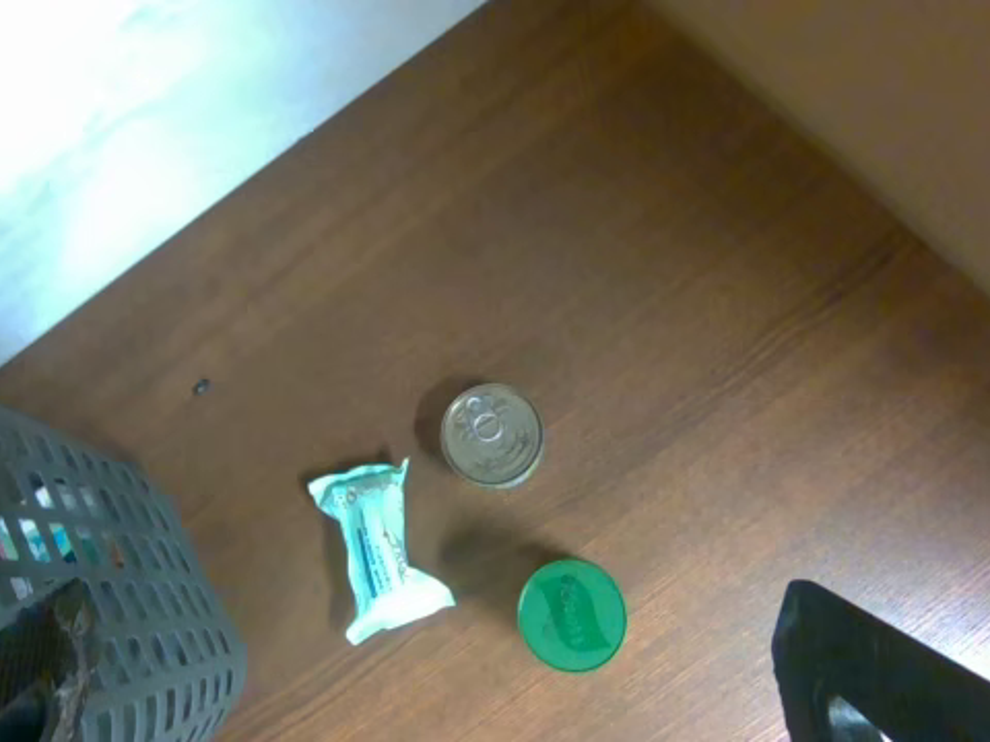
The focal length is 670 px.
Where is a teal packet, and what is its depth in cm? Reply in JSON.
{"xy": [401, 594], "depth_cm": 45.6}
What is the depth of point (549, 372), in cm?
53.0
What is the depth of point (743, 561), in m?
0.470
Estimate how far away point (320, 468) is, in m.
0.542
